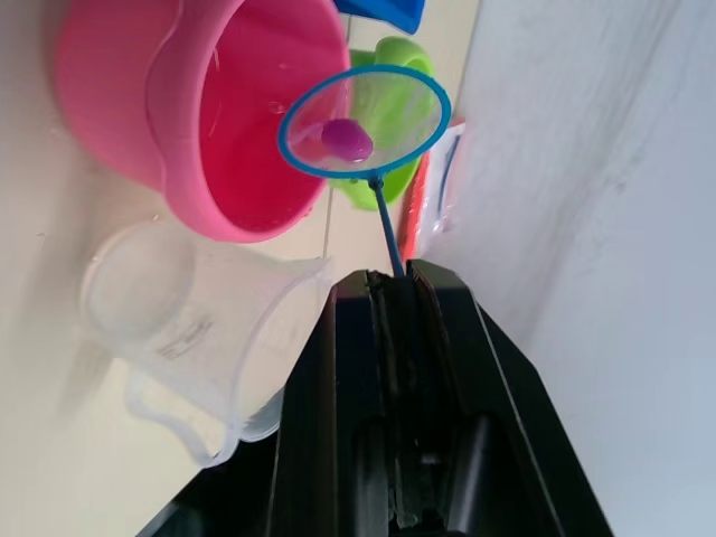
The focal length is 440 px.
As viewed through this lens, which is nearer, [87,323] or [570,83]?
[87,323]

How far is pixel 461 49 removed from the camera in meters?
0.663

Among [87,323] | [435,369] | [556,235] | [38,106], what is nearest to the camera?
[435,369]

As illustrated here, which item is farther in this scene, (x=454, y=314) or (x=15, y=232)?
(x=15, y=232)

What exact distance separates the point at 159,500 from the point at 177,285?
0.203 metres

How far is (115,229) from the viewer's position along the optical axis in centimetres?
23.6

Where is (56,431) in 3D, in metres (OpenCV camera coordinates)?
(-0.169, 0.093, 0.242)

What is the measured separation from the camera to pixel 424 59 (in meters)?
0.317

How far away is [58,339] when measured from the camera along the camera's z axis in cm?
22.7

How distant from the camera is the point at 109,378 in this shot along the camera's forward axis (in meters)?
0.261

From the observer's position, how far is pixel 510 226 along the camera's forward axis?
2.576ft

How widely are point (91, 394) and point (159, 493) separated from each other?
0.135 metres

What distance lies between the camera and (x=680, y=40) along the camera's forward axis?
1.846ft

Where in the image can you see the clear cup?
(189, 324)

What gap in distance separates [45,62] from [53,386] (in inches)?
6.36

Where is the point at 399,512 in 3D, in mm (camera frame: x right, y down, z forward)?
(7, 39, 69)

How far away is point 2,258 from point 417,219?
0.549 m

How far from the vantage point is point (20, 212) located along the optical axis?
19.0 centimetres

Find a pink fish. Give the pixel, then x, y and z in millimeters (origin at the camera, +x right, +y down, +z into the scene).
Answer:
(346, 140), at (-5, -53, 188)
